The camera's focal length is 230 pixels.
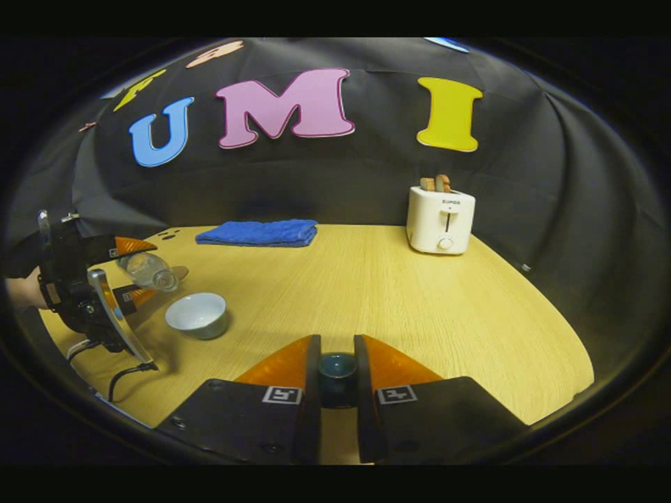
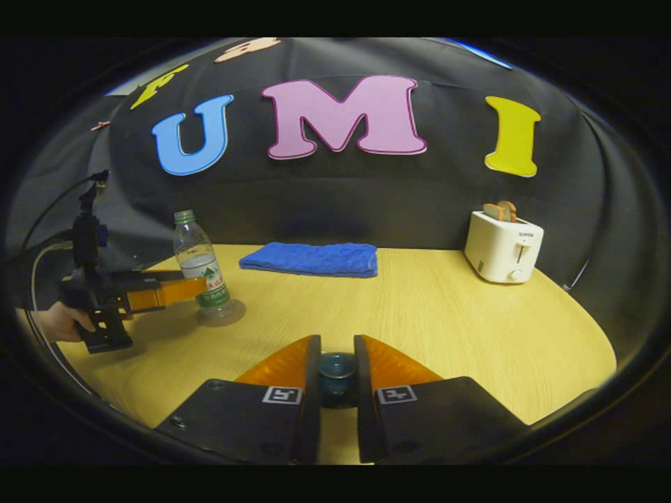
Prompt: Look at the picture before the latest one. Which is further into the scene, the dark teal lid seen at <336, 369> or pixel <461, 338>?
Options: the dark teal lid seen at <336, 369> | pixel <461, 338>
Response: pixel <461, 338>

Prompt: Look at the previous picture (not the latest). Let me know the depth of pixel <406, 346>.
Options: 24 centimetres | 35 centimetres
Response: 24 centimetres

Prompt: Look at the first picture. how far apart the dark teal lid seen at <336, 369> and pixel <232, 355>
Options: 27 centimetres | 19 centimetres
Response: 19 centimetres

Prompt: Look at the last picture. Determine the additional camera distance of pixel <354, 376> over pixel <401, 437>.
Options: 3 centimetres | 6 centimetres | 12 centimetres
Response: 6 centimetres

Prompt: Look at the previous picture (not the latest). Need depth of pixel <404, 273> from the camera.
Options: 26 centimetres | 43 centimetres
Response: 43 centimetres

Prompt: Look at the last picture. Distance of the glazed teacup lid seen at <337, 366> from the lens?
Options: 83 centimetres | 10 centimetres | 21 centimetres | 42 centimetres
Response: 10 centimetres

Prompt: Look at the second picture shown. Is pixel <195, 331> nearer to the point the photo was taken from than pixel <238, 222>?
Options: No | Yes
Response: Yes

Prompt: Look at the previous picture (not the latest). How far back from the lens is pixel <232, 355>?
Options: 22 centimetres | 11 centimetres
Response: 22 centimetres

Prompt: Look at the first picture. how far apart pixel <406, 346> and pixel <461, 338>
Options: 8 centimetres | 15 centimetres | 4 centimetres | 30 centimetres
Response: 8 centimetres

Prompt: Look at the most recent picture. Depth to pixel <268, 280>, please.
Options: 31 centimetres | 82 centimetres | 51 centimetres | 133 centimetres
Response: 51 centimetres

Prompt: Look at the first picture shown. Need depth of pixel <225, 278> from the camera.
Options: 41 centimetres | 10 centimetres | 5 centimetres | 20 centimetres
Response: 41 centimetres

